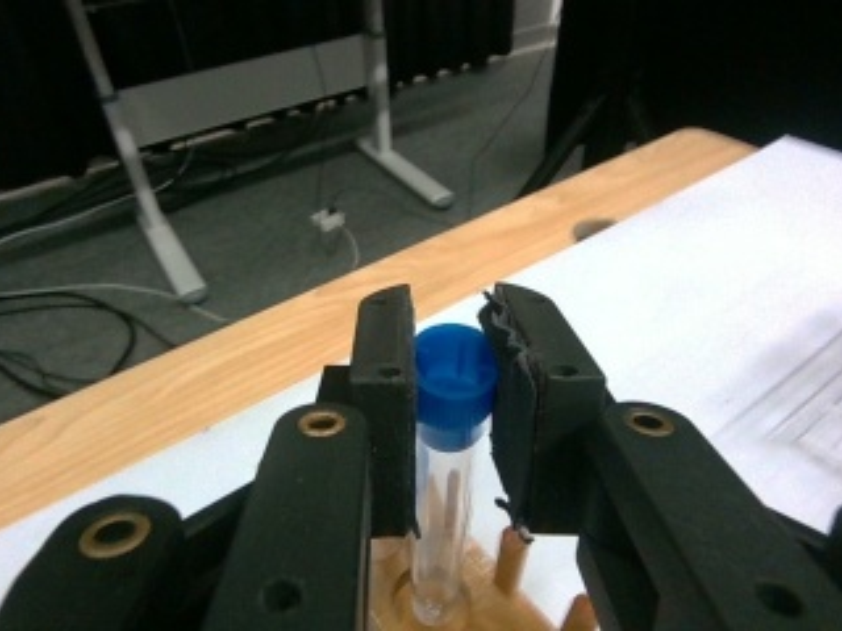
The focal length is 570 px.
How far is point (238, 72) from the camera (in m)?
1.514
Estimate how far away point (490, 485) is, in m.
0.286
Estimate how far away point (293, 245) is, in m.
1.543
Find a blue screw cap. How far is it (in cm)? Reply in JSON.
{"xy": [456, 369], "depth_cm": 9.1}
